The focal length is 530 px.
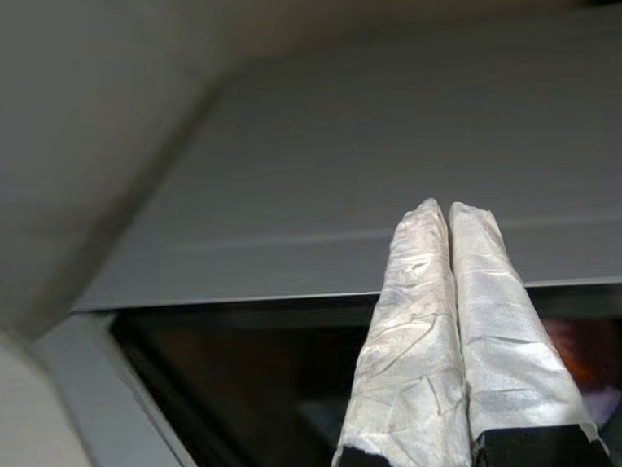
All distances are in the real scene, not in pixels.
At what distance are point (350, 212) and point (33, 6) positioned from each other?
10.26 inches

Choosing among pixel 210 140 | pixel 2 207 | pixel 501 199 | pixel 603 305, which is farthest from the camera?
pixel 210 140

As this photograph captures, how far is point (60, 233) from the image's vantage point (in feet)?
1.34

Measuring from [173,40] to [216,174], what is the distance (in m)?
0.17

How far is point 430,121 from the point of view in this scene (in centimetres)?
38.3

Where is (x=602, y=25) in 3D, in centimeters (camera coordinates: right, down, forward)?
(25.2, -18.1, 42.9)

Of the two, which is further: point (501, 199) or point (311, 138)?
point (311, 138)

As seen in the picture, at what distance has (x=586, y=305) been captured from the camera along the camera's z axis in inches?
8.85

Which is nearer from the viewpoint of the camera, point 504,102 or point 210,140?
point 504,102

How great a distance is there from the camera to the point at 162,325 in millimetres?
320

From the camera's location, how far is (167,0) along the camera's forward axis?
512 millimetres

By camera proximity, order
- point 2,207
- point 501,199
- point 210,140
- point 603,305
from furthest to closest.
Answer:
point 210,140 > point 2,207 > point 501,199 > point 603,305

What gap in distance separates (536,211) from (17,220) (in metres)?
0.33

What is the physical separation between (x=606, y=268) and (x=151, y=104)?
405 millimetres

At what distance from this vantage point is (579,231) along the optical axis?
0.24 m

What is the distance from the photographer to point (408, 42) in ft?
1.75

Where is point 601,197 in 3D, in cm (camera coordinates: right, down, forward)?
(15.2, -1.9, 25.7)

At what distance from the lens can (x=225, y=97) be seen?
0.55 meters

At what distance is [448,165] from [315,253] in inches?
4.14

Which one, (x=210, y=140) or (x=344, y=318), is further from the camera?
(x=210, y=140)

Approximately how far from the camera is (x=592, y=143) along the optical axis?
0.975ft

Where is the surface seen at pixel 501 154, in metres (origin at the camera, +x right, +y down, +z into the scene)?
(0.119, -0.050, 0.319)

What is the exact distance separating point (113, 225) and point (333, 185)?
0.20 m
